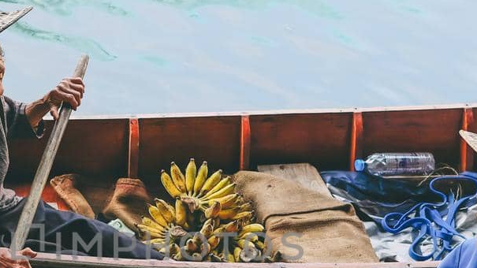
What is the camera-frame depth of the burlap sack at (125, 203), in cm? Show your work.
Opposite edges: (141, 179), (120, 221)
Actual span parallel to the image plane: about 27.1 cm
Span in pixels = sqrt((141 - 120)^2 + (221 - 179)^2) = 47 px
Focal length: about 1020 px
Depth = focal length * actual span / span in pixels = 1020 * 27.1 / 47 = 588.1 cm
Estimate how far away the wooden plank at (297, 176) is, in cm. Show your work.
Opposite edges: (258, 166), (328, 191)
Actual span parallel to the image plane: about 45.0 cm
Span in pixels = sqrt((328 - 258)^2 + (191 - 166)^2) = 74 px
Depth = focal length * actual span / span in pixels = 1020 * 45.0 / 74 = 620.3 cm
